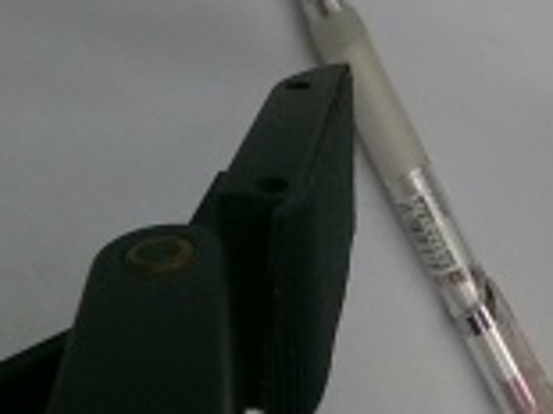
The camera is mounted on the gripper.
Under 11 centimeters from the camera, the pen seen at (433, 219)? True or false?
False.
Along the viewing direction, how far away is point (486, 33) (cm)? Use a full sentence.
The estimated depth of point (486, 33) from the camera is 19.6 centimeters.
Could you check which is nearer to the camera, point (529, 19) or point (66, 148)? Use a full sentence.
Of the two, point (529, 19) and point (66, 148), the one nearest the camera is point (66, 148).
distance camera point (215, 151)
(Unit: cm) Use a full sentence.
The distance from the camera to point (215, 151) is 16.5 centimeters.
Along the viewing direction, how far away is point (19, 333) (cm)? Use a full sentence.
In this image, the depth of point (19, 333) is roughly 15.0 centimeters.
